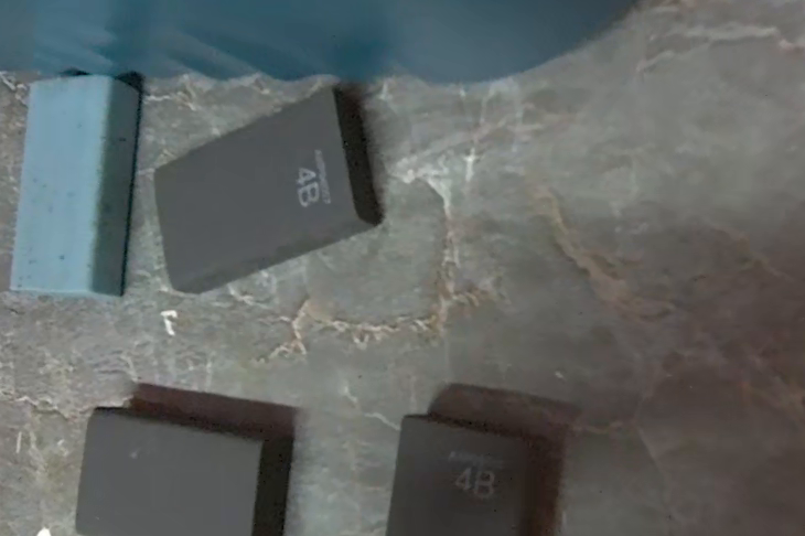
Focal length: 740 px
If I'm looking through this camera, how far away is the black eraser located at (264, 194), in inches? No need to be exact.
6

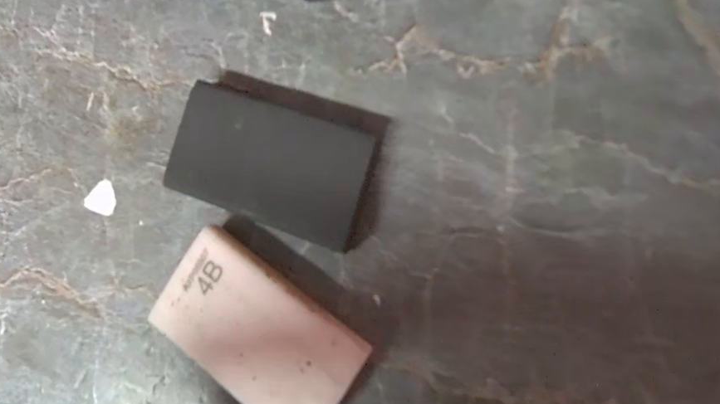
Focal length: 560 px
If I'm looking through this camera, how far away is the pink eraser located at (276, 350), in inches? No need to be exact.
5

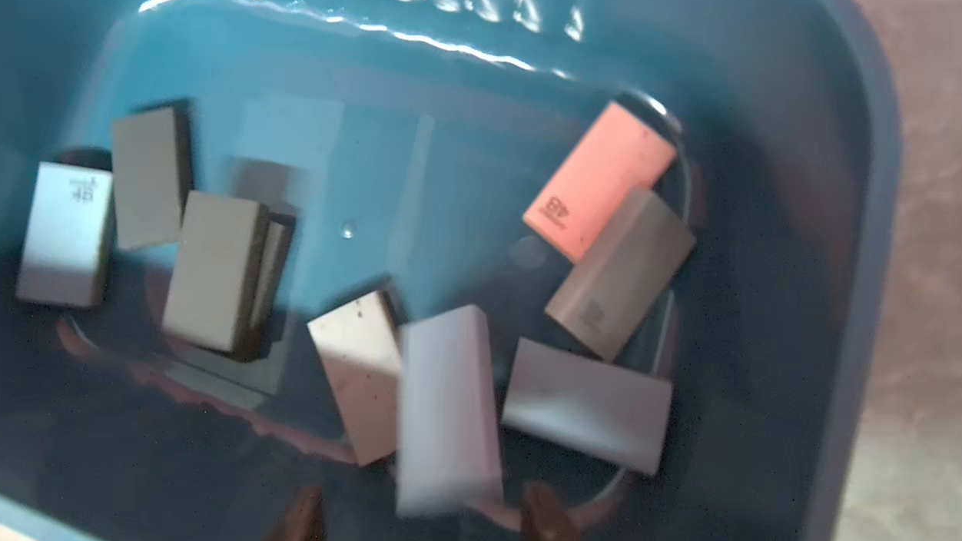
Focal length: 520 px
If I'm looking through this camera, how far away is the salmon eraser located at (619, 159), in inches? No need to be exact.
6

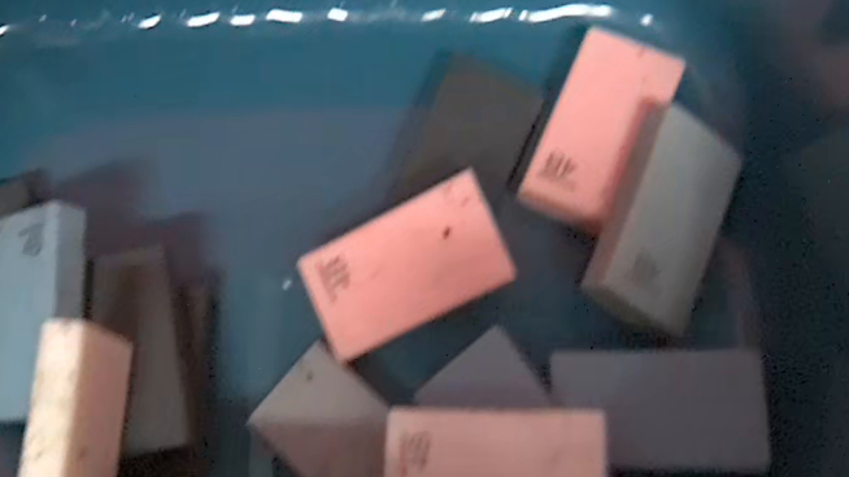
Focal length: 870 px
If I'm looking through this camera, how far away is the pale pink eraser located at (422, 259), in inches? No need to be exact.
8

